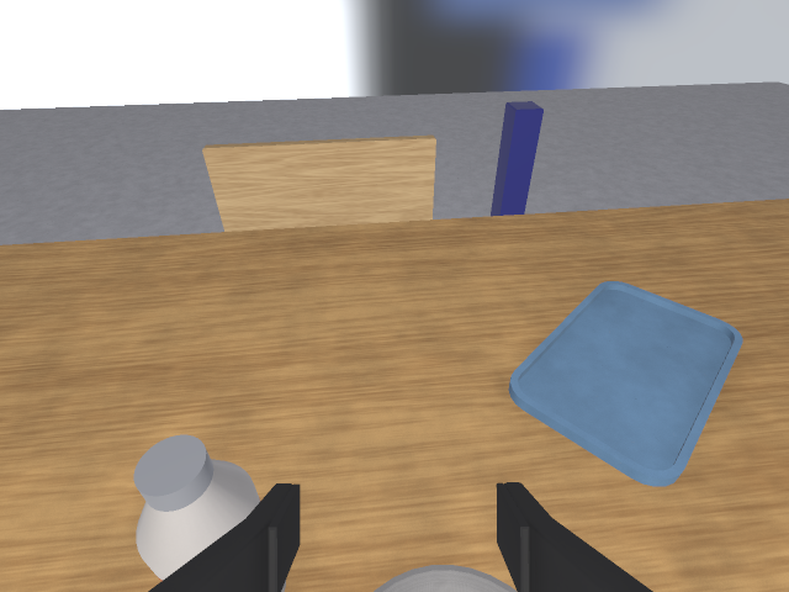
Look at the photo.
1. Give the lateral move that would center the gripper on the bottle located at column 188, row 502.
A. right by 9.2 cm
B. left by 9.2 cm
B
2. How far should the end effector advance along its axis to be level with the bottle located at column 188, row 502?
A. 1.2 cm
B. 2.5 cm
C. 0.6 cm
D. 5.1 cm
D
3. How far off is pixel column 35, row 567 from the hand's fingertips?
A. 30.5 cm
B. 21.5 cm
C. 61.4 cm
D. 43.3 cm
A
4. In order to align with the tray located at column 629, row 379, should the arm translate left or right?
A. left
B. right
B
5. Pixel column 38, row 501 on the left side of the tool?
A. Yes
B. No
A
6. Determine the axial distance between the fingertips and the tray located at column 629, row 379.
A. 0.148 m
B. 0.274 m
B
